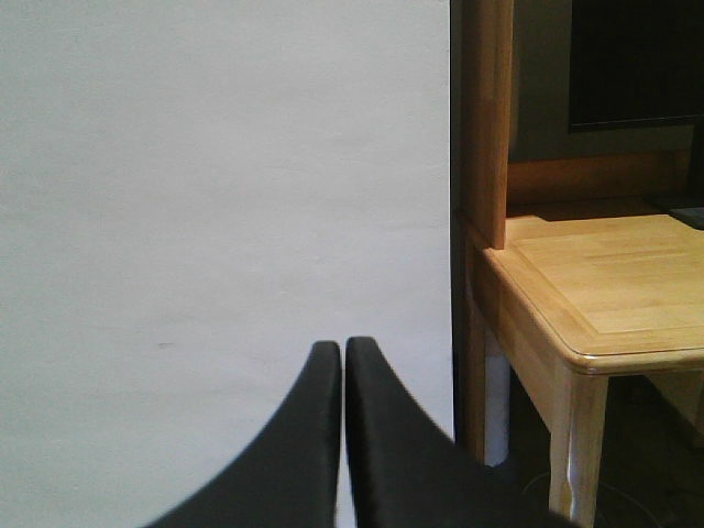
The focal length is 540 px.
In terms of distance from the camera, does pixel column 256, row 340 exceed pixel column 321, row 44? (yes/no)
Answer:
Yes.
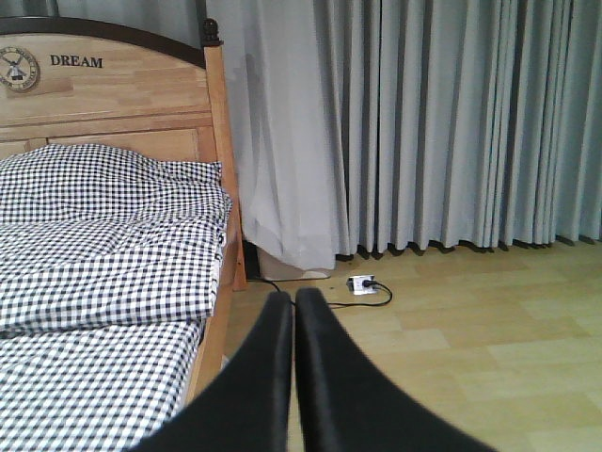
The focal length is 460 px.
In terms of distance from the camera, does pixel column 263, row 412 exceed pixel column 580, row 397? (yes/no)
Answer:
No.
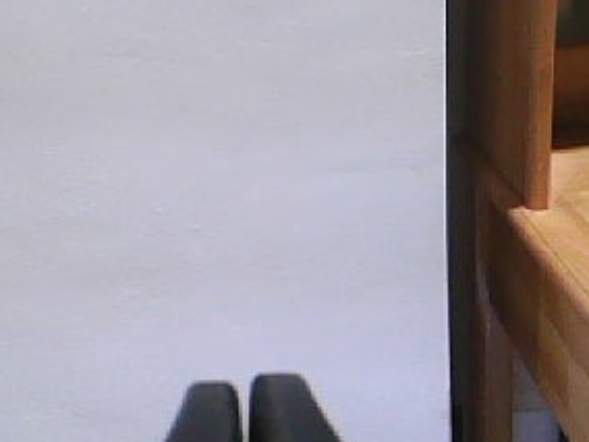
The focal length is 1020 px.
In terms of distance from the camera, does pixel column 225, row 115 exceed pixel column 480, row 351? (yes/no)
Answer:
No.
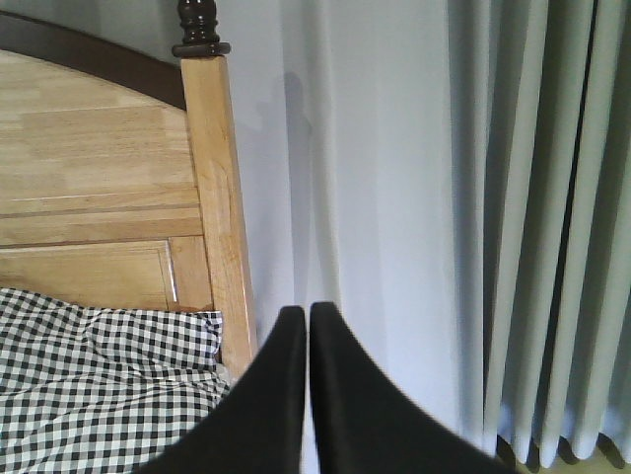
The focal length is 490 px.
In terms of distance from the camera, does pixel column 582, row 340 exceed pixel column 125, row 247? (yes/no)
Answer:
Yes.
